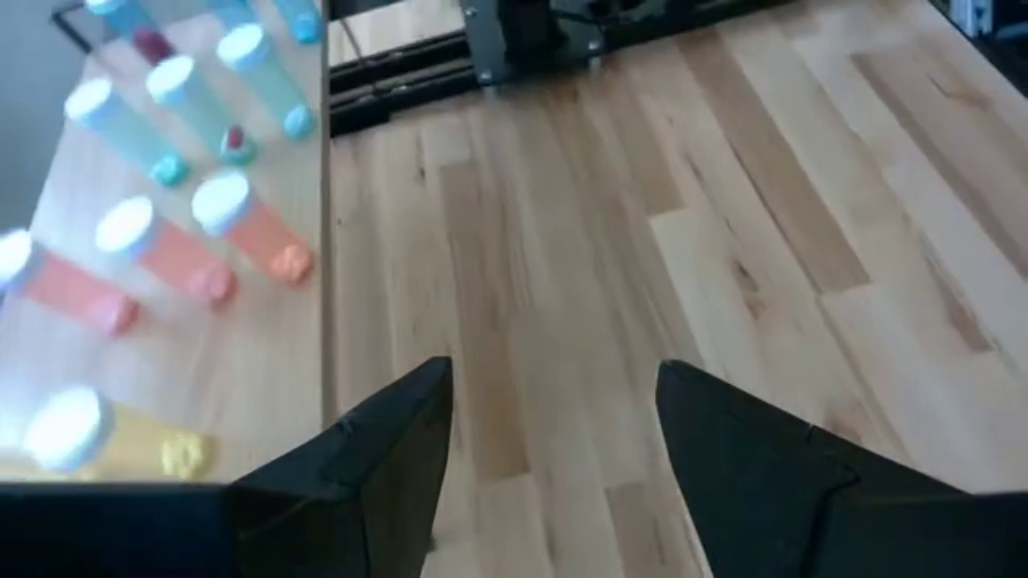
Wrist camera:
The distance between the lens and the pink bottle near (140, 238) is 22.0 centimetres.
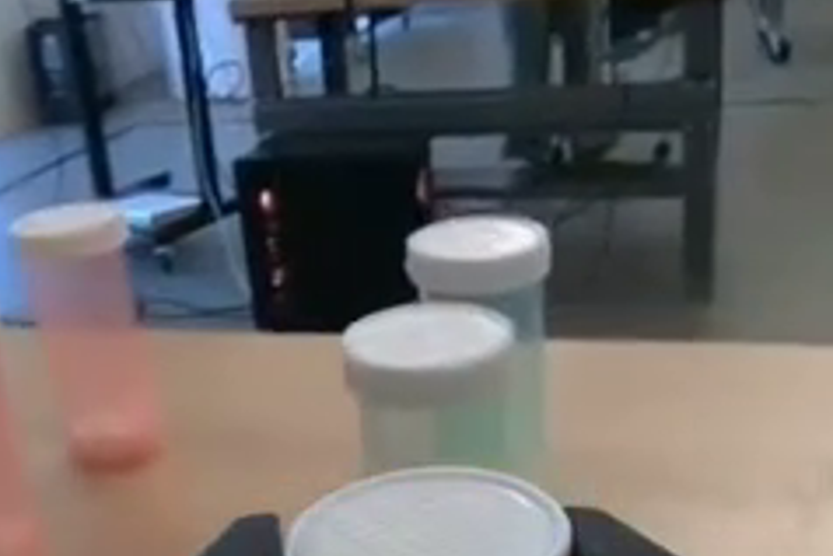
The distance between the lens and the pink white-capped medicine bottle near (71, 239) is 25.5 centimetres.
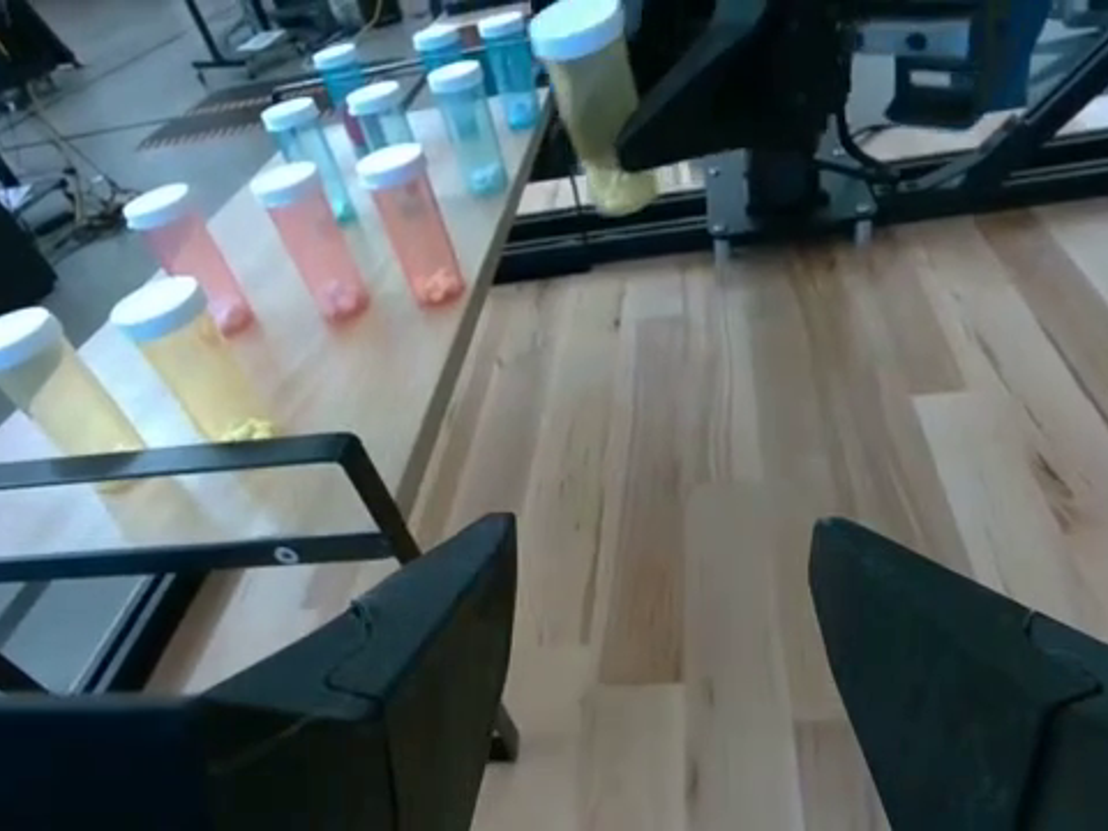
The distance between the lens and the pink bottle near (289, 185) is 28.1 centimetres.
